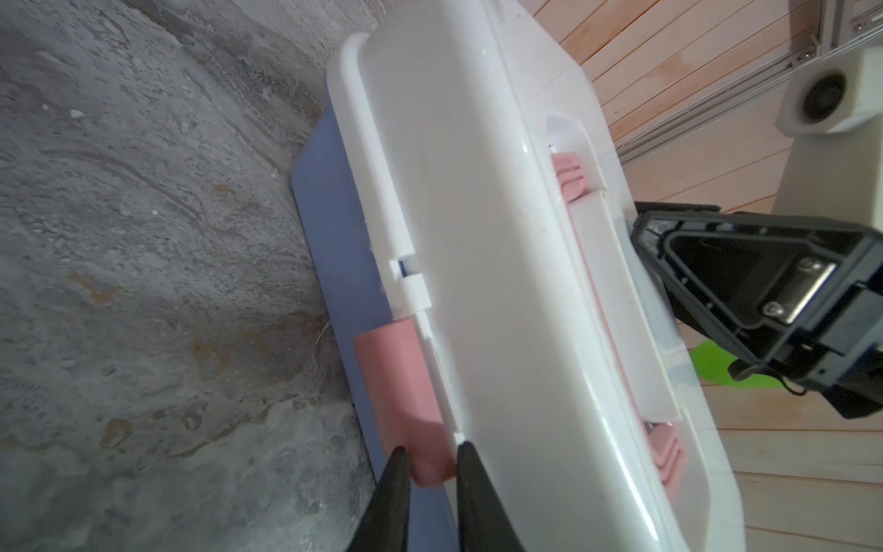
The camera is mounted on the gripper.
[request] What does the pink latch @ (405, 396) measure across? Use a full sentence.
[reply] In reality, the pink latch @ (405, 396) is 2.2 cm wide.
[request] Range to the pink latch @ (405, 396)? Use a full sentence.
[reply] The depth of the pink latch @ (405, 396) is 10.2 cm.
